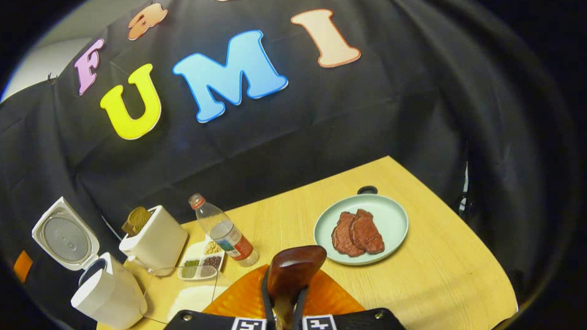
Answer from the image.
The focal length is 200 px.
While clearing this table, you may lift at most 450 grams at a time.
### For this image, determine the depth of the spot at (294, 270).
Around 85 millimeters

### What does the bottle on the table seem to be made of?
Clear plastic

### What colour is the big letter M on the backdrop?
The letter M is blue.

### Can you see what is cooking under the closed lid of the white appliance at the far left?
Its lid is actually open.

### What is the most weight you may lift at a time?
I may lift at most 450 grams at a time.

